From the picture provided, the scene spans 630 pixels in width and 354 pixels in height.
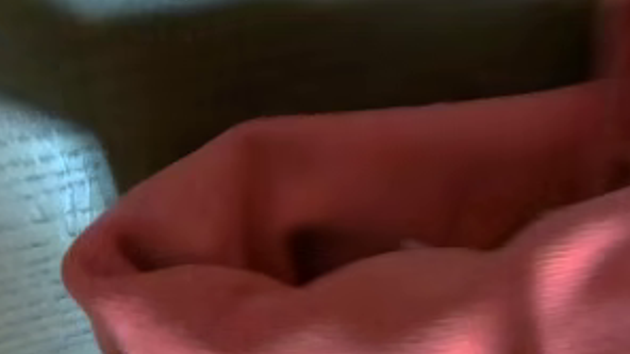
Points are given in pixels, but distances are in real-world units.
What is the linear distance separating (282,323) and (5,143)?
5.2 cm

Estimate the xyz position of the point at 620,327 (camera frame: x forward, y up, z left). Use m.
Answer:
(0.105, -0.023, -0.047)

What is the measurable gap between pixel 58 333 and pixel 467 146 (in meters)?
0.09

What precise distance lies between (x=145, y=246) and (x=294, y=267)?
2.8 centimetres

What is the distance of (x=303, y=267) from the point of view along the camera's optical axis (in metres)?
0.12

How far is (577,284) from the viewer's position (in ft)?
0.34

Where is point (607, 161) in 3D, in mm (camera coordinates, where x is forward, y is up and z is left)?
(124, 3, -53)

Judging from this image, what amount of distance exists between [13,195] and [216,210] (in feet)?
0.12

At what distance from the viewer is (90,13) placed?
3.95 inches

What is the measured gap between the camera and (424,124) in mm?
118

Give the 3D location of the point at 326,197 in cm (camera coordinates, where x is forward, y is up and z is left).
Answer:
(11.9, -0.3, -0.2)

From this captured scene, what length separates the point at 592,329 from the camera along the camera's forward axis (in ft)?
0.34

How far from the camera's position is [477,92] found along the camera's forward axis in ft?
0.41

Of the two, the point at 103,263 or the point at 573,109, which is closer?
the point at 103,263

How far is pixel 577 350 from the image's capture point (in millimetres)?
104

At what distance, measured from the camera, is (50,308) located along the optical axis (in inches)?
5.17

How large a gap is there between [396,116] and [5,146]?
0.208 feet

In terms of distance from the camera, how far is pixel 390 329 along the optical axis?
0.316ft

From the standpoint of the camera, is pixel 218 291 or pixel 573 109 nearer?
pixel 218 291

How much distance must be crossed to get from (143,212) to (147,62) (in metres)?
0.02
